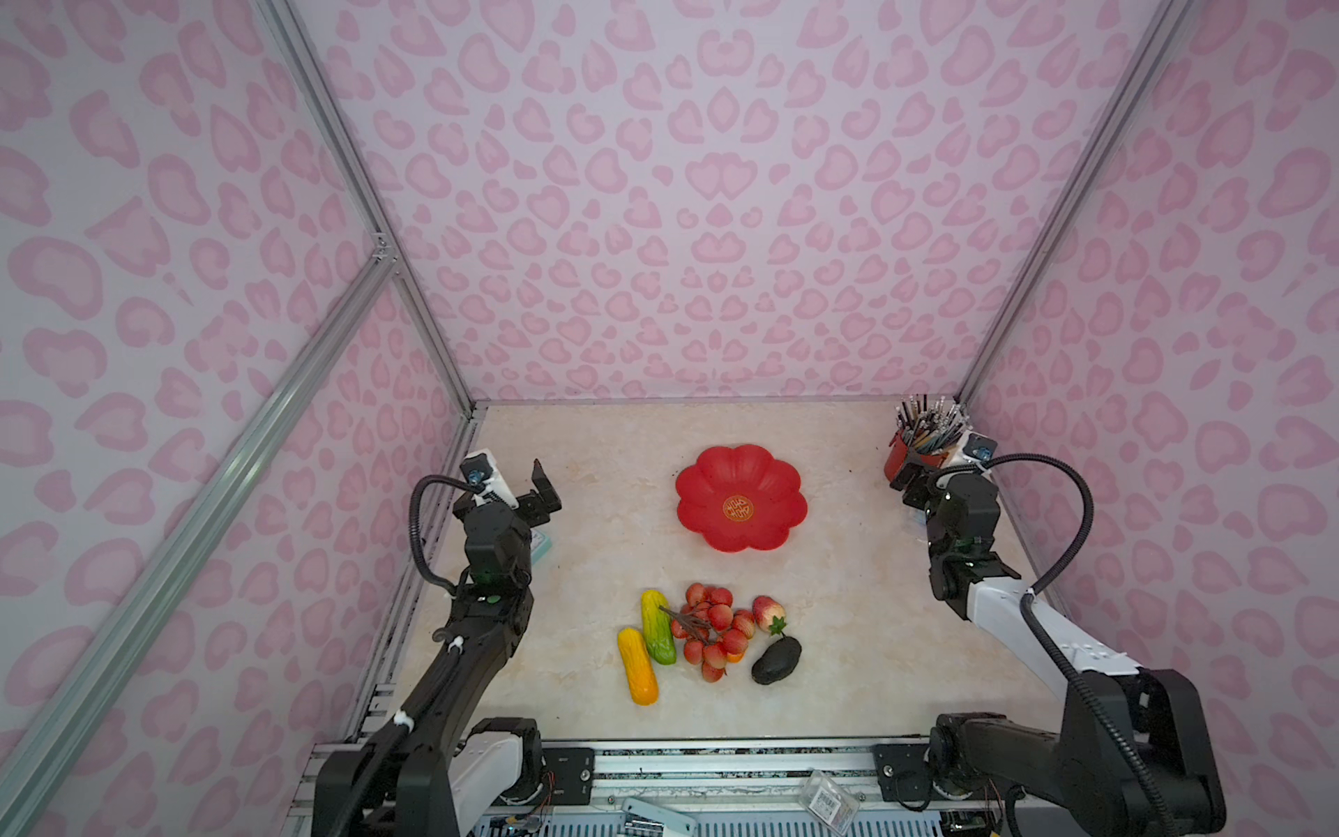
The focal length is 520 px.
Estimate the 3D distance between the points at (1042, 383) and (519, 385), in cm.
111.5
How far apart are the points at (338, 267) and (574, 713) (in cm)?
80.5
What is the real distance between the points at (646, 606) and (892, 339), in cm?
77.6
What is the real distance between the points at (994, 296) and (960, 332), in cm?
9.6
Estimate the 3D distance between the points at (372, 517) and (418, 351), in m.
0.358
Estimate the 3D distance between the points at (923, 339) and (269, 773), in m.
1.344
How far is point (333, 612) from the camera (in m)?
0.830
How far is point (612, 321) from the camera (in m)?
1.110
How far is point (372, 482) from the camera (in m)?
0.933
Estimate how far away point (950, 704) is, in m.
0.823
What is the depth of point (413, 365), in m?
1.065
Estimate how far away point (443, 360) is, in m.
1.149
